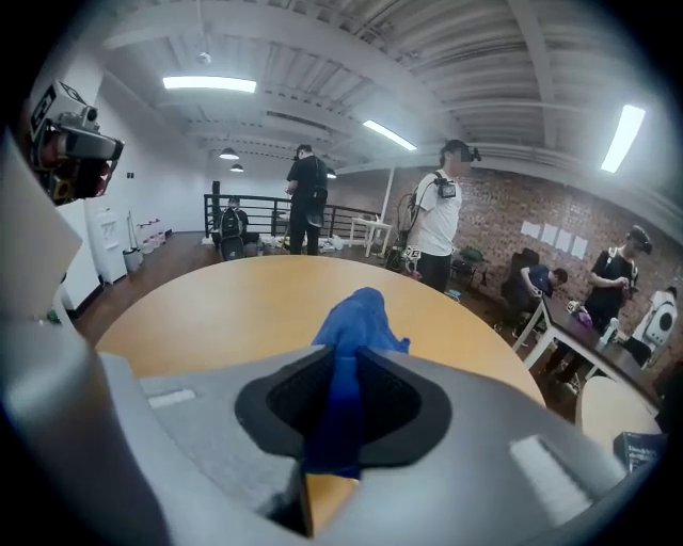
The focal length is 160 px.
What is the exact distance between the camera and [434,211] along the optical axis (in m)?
1.003

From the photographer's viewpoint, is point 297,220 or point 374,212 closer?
point 297,220

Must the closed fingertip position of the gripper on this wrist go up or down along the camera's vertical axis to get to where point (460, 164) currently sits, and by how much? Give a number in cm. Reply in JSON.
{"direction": "up", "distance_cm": 80.3}

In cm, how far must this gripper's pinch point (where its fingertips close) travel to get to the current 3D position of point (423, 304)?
44.1

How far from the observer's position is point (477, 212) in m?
2.299

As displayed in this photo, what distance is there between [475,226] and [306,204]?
2827 millimetres

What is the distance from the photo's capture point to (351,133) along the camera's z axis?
9.162ft

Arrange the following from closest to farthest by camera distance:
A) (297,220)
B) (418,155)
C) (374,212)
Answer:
(297,220) → (418,155) → (374,212)

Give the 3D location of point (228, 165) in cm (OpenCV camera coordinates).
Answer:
(-403.5, -359.6, 418.8)

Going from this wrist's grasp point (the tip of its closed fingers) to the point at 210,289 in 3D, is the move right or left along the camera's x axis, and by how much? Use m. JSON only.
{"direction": "left", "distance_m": 0.348}

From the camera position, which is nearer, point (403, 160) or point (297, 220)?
point (297, 220)

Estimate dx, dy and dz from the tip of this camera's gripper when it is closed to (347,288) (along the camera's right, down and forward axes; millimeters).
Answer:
(10, 3, 387)

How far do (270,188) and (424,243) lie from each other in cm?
591.5

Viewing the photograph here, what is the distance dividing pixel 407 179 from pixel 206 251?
14.793 feet

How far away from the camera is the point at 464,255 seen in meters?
2.503

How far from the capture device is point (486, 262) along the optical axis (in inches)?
88.06

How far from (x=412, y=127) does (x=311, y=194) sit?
256.7 cm

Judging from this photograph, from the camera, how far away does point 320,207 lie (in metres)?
1.871

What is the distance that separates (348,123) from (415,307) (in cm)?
381.1

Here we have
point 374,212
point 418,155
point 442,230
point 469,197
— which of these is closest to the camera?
point 442,230

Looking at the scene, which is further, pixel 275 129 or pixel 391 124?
pixel 275 129

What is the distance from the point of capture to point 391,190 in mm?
3929

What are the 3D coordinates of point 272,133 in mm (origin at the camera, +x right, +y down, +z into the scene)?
(-1960, -3632, 3266)

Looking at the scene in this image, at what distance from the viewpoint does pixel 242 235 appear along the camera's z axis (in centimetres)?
211.8

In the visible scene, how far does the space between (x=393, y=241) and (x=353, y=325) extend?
4127 mm

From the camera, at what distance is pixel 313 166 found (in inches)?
65.26

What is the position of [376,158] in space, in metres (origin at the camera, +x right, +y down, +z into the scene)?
(0.878, -3.323, 4.145)
